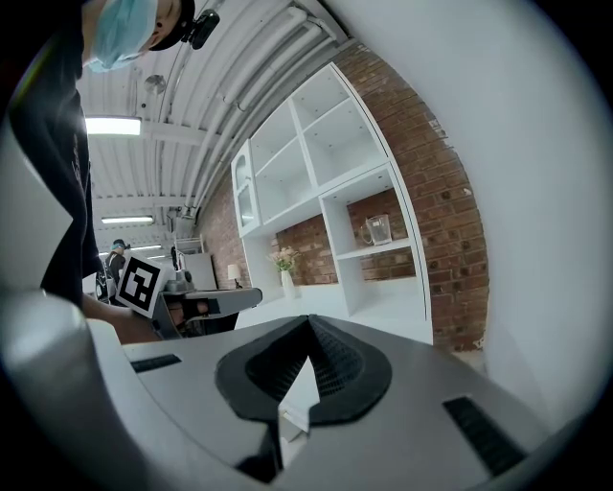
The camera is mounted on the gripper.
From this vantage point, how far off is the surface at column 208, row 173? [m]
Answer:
I'd say 1.817 metres.
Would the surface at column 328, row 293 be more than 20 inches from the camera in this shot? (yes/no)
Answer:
Yes.
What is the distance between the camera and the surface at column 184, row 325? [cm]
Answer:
Around 12.3 centimetres.
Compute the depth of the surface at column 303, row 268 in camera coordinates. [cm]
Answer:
It's 108.2 centimetres away.
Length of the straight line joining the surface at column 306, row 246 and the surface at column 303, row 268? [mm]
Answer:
Best guess: 174 millimetres.
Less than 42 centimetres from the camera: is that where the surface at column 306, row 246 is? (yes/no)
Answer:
No.
